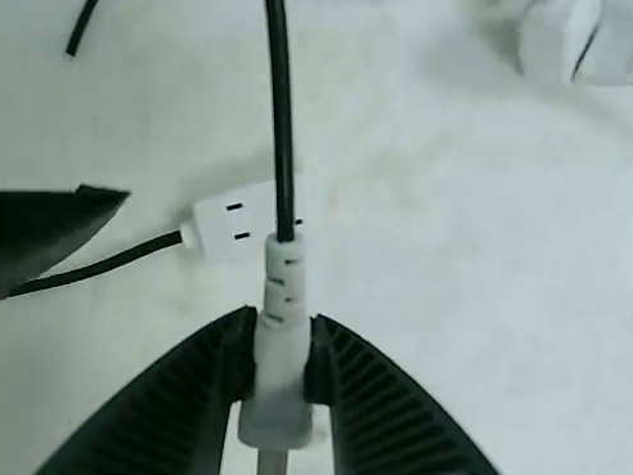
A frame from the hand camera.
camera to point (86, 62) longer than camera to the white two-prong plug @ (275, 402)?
yep

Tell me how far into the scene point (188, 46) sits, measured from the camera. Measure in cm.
Roughly 26.4 cm.

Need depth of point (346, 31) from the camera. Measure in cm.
Roughly 26.0 cm from the viewpoint.

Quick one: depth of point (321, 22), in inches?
Around 10.2 in.

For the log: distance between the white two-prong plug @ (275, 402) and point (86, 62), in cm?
The distance is about 20.2 cm.

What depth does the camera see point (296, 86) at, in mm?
261 mm, roughly.

